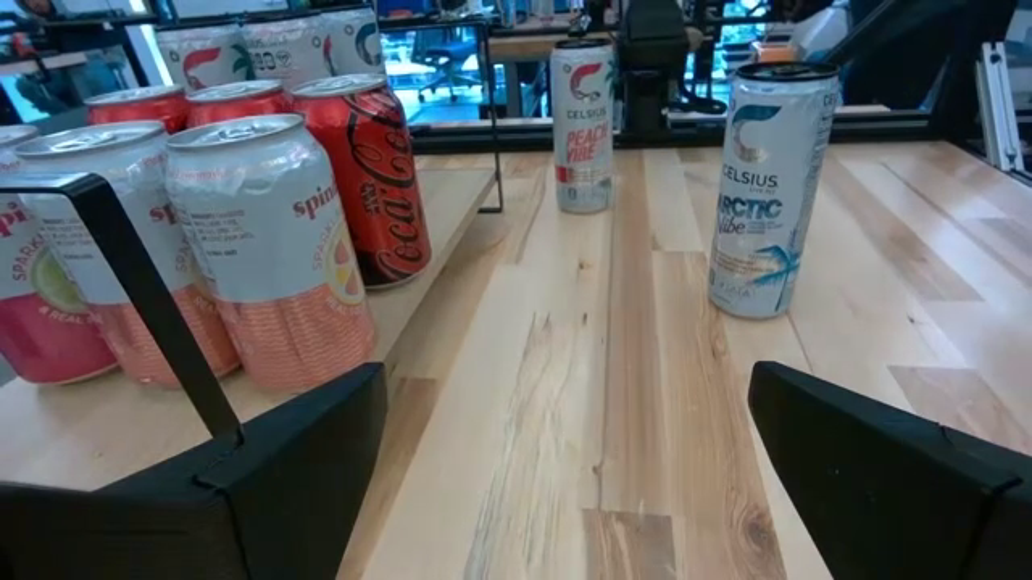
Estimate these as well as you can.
Q: Would shifting the red can at <249, 97> a little to the left in the picture bring it closer to the white can at <582, 55> there? Answer in JSON.
A: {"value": "no"}
Q: Is more or less of the red can at <249, 97> found on the photo's left half than on its right half? Answer in JSON.
A: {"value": "more"}
